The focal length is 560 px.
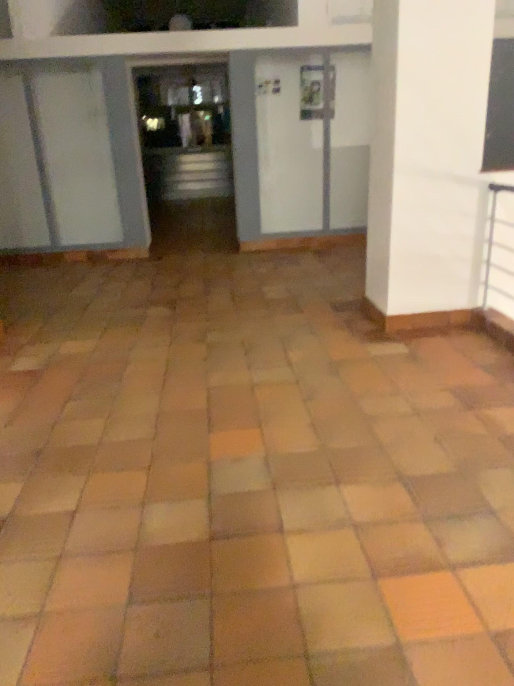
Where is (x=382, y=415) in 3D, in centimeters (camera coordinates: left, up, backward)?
(-63, -40, -279)

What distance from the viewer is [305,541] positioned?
6.39 ft

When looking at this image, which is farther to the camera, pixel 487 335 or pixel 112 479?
pixel 487 335

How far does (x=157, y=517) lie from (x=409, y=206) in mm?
2542

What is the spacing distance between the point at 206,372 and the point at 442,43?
2.39 meters

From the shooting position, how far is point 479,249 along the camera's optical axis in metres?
3.77

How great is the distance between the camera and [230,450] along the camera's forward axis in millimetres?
2531

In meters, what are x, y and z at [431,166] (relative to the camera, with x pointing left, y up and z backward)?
(-1.11, 1.07, -3.55)

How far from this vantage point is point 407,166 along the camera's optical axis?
3.55 m

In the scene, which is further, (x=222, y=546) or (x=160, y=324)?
(x=160, y=324)

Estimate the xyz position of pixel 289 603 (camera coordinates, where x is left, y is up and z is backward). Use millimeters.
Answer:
(-100, -805, -1694)

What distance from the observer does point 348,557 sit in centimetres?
186

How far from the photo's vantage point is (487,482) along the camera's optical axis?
2.21 m

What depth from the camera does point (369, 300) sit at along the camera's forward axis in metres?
4.14

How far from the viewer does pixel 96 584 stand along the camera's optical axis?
5.90ft

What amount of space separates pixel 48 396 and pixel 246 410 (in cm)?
115

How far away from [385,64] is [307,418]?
2163 mm

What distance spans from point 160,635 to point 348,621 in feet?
1.76

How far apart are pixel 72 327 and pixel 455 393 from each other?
282cm

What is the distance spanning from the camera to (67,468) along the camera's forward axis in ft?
8.03

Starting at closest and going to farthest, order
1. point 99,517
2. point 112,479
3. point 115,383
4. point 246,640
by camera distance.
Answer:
point 246,640
point 99,517
point 112,479
point 115,383

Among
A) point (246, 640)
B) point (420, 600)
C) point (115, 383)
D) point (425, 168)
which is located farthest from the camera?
point (425, 168)
